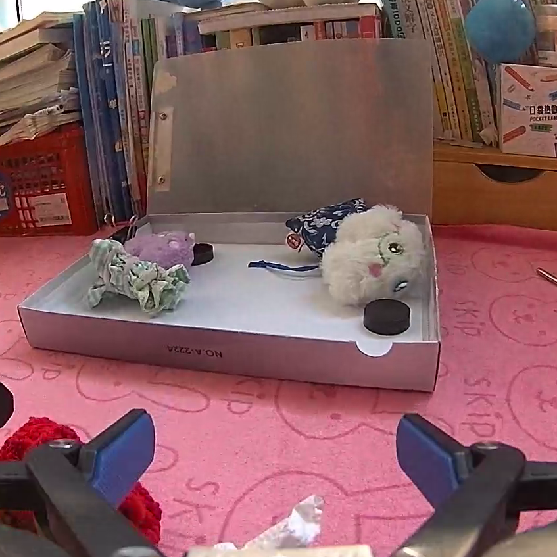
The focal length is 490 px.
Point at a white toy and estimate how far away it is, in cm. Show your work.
Pixel: (375, 258)
Edge pixels: (320, 268), (423, 241)
Size in the image = sqrt((423 - 320)**2 + (268 - 241)**2) = 106 px
Actual size ~ 8.2 cm
Depth = focal length * actual size / size in the image = 490 * 8.2 / 106 = 37.9 cm
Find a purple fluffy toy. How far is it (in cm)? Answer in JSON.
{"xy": [166, 248], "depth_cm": 41.3}
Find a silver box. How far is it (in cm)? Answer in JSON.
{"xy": [261, 135], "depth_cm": 49.4}
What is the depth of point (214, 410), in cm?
27.2
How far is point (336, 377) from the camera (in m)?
0.281
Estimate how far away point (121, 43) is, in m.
0.492
